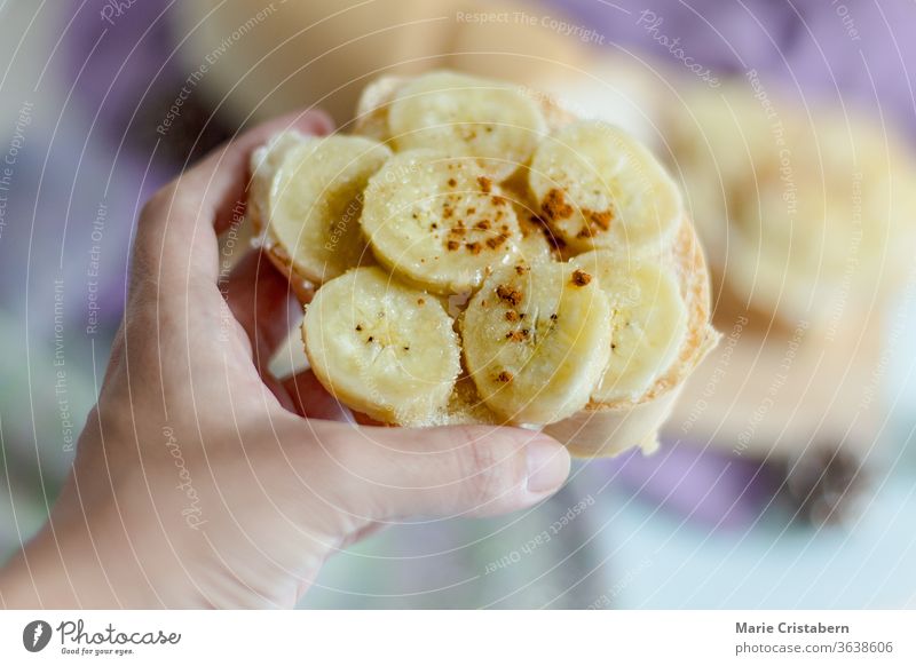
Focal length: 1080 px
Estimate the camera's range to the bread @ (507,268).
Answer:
approx. 21.1 cm
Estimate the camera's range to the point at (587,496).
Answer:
approx. 27.0 cm
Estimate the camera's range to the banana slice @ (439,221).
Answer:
approx. 21.3 cm
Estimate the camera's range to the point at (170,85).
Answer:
approx. 24.2 cm
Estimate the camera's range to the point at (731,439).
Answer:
approx. 27.7 cm
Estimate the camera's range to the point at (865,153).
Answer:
approx. 27.5 cm
